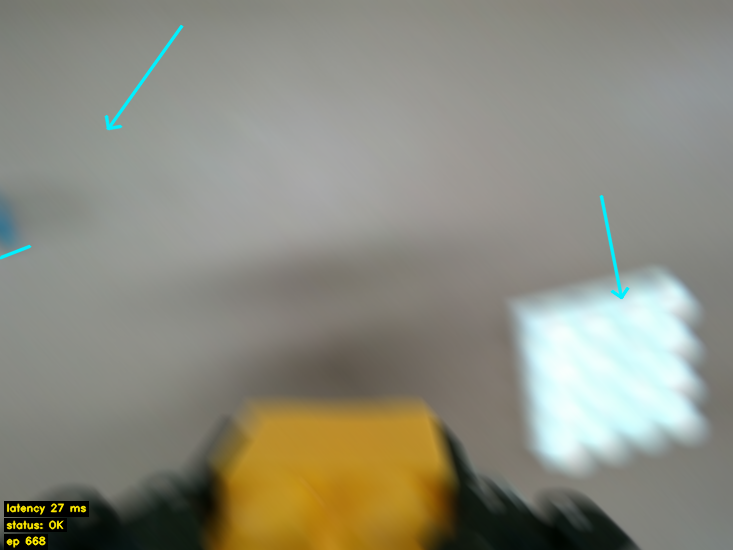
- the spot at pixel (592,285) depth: 13.4 in
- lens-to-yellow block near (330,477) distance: 4.6 in
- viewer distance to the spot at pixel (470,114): 12.2 in
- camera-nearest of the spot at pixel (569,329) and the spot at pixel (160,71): The spot at pixel (160,71)
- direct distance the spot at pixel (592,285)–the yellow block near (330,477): 11.5 in
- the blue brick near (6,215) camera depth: 10.9 in
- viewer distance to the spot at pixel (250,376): 12.3 in
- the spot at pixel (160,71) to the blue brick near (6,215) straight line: 5.2 in
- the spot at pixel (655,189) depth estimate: 13.3 in
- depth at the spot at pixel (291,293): 12.1 in
